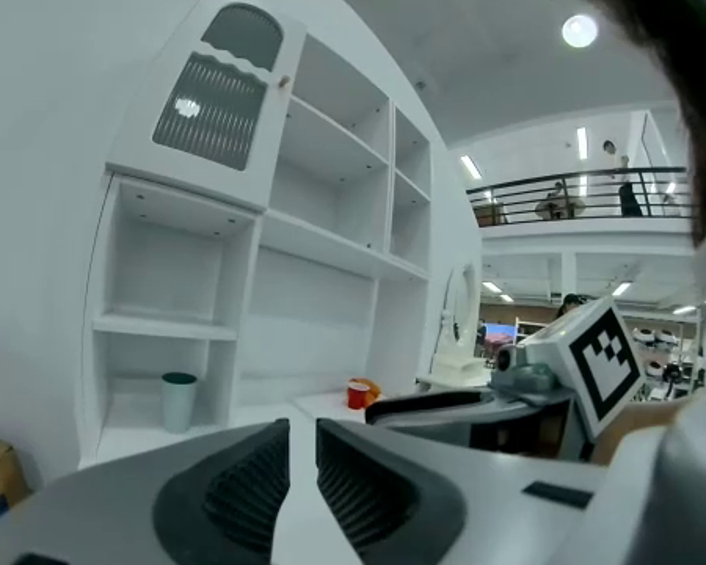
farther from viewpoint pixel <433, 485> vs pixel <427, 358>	pixel <427, 358>
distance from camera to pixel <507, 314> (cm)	636
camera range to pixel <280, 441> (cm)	9
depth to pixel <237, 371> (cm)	40
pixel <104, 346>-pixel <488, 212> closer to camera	pixel <104, 346>
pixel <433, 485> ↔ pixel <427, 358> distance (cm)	156
